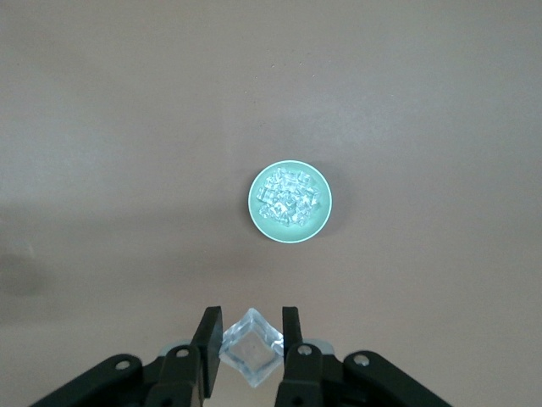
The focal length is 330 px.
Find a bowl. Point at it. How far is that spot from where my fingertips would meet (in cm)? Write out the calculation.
Where the fingertips would meet: at (251, 324), depth ≈ 16.4 cm
Bowl: at (294, 233), depth ≈ 56.2 cm
Ahead = object depth - fingertip depth = 56.2 - 16.4 = 39.8 cm
Right of the fingertips ≈ 4.7 cm
Down from the fingertips ≈ -1.1 cm
Total distance = √(ahead² + right² + down²) = √(39.8² + 4.7² + (-1.1)²) = 40.1 cm
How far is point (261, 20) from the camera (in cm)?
54.3
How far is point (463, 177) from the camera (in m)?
0.564
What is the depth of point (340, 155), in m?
0.568
